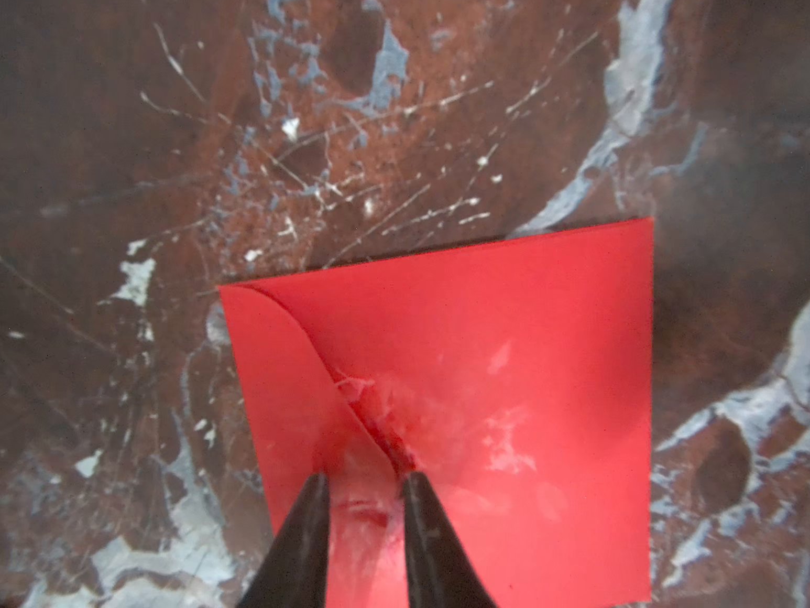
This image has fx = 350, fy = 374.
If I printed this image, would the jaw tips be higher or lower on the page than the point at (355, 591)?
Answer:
higher
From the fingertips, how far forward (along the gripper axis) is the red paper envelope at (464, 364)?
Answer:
approx. 1.3 centimetres
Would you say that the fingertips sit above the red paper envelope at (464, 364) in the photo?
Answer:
no
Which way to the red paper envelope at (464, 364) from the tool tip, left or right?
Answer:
right
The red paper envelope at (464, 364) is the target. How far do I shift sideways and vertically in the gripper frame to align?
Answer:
2.6 centimetres to the right and 3.0 centimetres up
